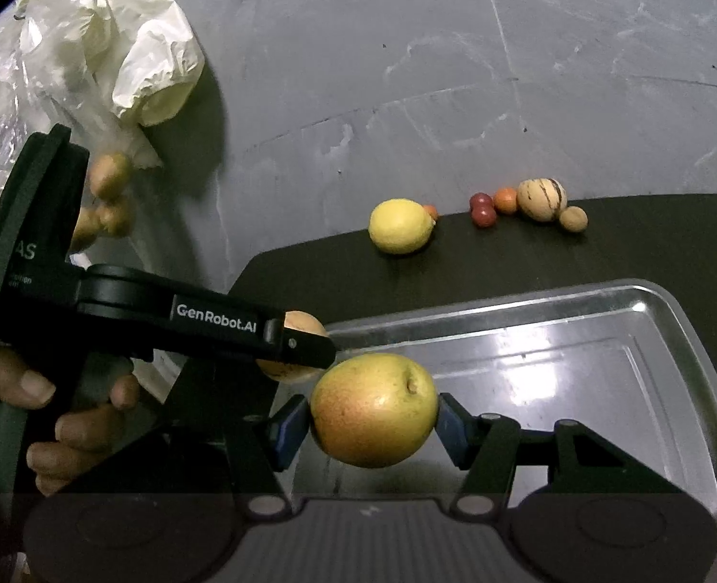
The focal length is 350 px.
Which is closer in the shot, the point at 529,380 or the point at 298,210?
the point at 529,380

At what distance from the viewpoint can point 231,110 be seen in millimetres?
354

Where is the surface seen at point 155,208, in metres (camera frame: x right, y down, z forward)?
(-0.307, -0.131, 0.467)

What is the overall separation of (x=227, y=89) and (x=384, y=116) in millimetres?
181

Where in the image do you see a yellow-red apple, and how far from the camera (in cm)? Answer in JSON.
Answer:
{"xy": [374, 409], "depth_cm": 11.4}

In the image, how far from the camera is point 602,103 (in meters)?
0.261

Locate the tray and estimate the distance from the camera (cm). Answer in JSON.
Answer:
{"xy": [656, 313], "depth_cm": 19.1}

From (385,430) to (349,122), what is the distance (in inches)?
12.81

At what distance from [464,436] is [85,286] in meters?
0.124

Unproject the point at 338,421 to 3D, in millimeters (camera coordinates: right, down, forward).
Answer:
(-7, 44, 116)

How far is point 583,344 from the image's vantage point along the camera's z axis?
8.08 inches

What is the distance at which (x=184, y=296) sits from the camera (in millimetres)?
107

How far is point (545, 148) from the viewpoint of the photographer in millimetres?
314

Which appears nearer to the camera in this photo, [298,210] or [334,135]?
[334,135]

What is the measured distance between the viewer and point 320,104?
0.338 metres

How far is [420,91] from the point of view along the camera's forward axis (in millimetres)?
309

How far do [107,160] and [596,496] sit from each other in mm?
453

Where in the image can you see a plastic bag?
[104, 69]

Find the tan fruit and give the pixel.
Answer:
(299, 322)

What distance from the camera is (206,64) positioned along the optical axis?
0.315m

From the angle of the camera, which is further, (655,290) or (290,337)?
(655,290)
